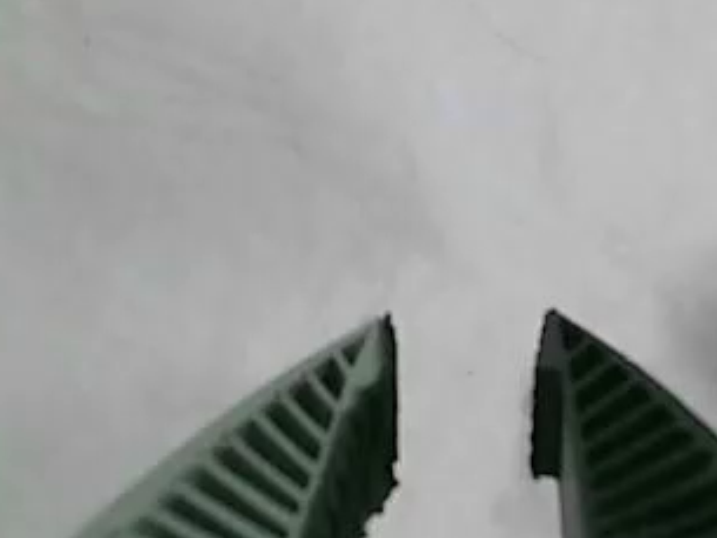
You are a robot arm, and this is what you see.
**distance from camera to point (5, 90)?**
approx. 17.2 centimeters

**How far does the camera sit from point (631, 120)?**
approx. 16.9 centimeters

**Depth estimate for point (215, 261), please.**
approx. 17.2 centimeters

**Give the 3D distance separating point (5, 90) and point (410, 341).**
approx. 7.5 centimeters

**Point (337, 76) is how far from point (631, 120)?**
approx. 4.8 centimeters

**Point (410, 341) is how far from the camera?**
approx. 17.2 centimeters

